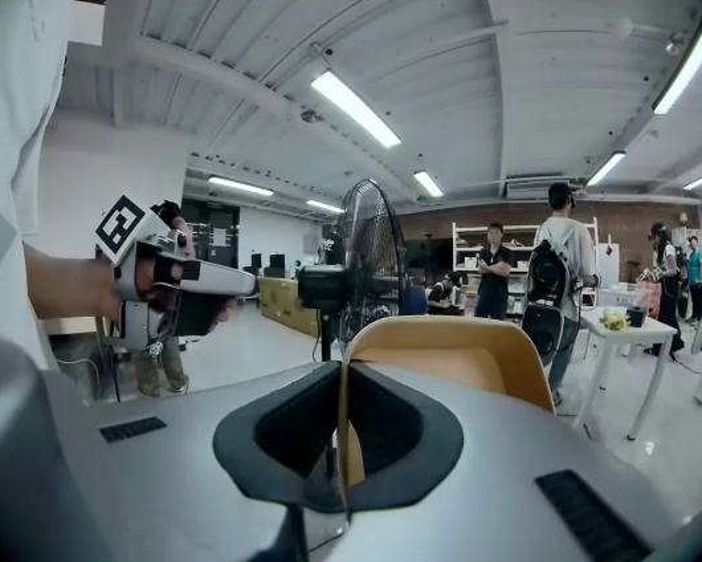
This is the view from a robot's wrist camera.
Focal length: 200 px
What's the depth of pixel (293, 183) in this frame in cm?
about 411 cm
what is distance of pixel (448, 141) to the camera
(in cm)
about 234 cm
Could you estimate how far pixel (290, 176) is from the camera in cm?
about 379 cm
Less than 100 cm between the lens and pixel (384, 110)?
nope
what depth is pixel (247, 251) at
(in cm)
about 466 cm
